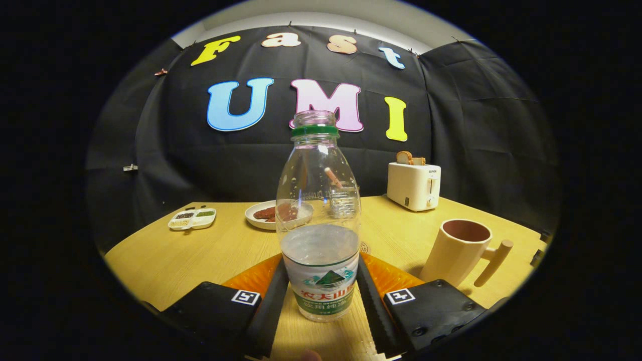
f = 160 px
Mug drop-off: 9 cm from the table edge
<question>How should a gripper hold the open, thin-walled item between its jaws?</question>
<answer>Grip it gently and keep it upright so it doesn't get crushed or spill.</answer>
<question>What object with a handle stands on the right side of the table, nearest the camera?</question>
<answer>A mug</answer>
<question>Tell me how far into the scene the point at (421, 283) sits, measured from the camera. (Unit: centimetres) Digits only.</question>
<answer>7.6</answer>
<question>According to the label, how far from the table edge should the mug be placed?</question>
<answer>The mug should be placed 9 cm from the table edge.</answer>
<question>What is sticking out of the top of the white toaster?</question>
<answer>Slices of bread</answer>
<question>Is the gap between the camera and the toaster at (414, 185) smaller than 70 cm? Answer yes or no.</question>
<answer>yes</answer>
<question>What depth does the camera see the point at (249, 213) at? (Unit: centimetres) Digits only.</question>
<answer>44.6</answer>
